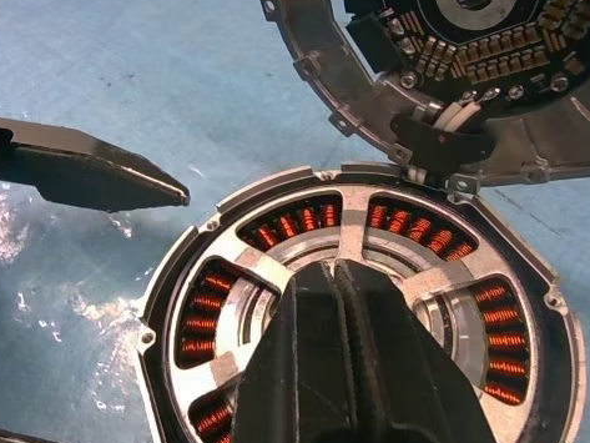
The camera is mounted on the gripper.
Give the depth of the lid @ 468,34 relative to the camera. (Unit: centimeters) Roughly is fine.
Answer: around 10 centimeters
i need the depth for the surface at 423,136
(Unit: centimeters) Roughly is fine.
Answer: around 12 centimeters
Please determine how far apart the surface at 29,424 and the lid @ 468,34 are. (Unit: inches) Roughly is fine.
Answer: around 6 inches
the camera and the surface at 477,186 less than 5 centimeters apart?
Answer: no
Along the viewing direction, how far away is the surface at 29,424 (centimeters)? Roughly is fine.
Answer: around 14 centimeters
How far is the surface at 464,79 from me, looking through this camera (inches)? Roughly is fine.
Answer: around 4 inches
